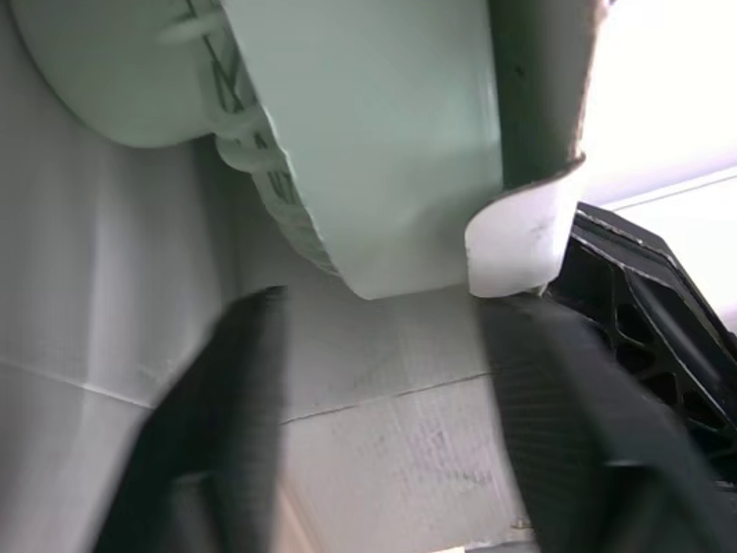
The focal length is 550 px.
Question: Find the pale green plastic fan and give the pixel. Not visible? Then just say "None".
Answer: (356, 105)

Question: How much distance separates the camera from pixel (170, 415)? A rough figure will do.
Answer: 3 inches

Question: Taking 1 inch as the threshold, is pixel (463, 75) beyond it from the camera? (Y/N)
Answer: Y

